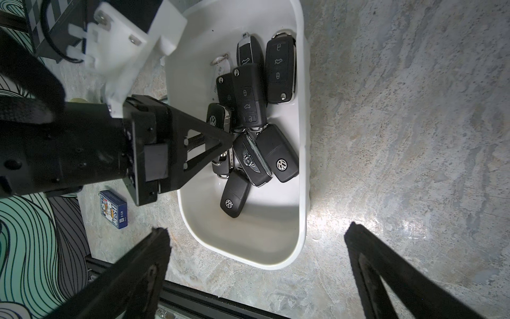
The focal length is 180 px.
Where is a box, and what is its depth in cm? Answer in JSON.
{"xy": [114, 206], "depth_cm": 41.1}
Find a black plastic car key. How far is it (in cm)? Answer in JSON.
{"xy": [248, 80], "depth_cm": 20.5}
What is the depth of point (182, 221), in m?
0.324
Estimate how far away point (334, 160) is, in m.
0.197
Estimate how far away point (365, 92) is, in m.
0.180
